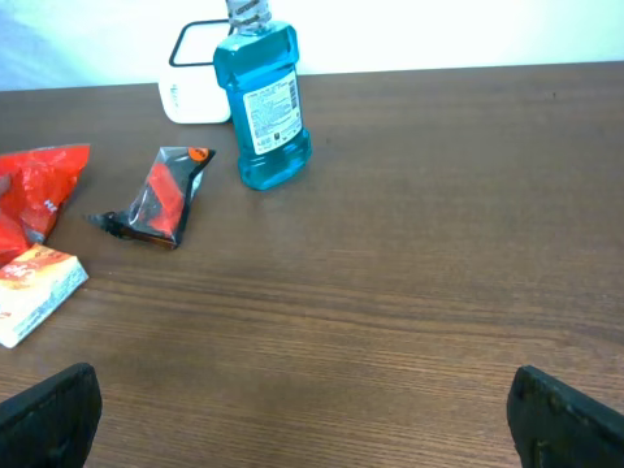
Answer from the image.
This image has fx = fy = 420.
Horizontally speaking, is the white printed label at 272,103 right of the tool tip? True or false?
False
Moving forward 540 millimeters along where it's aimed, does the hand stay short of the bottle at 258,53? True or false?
False
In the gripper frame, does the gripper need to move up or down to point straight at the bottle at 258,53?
up
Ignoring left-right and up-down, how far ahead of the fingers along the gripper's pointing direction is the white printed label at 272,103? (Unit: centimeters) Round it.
30
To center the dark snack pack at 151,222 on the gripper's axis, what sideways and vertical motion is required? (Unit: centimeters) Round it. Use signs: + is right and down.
[-13, 7]
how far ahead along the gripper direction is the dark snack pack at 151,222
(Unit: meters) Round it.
0.25
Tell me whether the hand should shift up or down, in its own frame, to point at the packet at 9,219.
down
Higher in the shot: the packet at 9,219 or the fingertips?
The packet at 9,219
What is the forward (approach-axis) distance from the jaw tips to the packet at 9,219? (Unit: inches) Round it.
10
